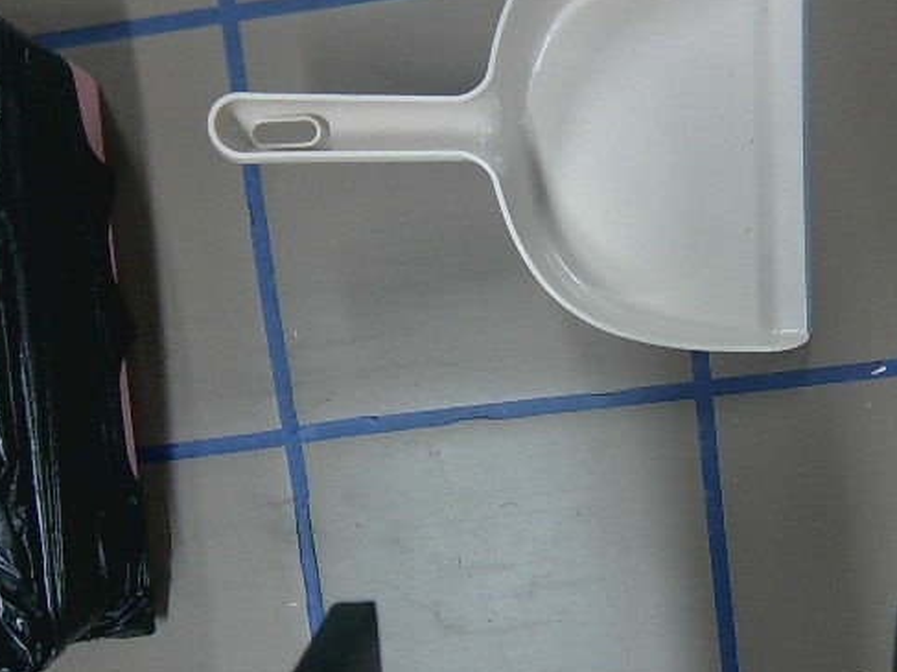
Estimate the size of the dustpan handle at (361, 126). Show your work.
True size ≈ 13.0 cm
Endpoints: (209, 128), (496, 126)
Size in the image = sqrt((496 - 209)^2 + (128 - 126)^2) = 287 px
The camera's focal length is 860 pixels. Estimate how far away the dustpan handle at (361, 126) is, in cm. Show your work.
Distance = focal length * true size / size in the image = 860 * 13.0 / 287 = 39.0 cm
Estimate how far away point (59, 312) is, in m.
0.42
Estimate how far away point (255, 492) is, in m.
0.51
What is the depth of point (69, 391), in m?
0.43
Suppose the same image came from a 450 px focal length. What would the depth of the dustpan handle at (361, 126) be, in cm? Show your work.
Distance = focal length * true size / size in the image = 450 * 13.0 / 287 = 20.4 cm
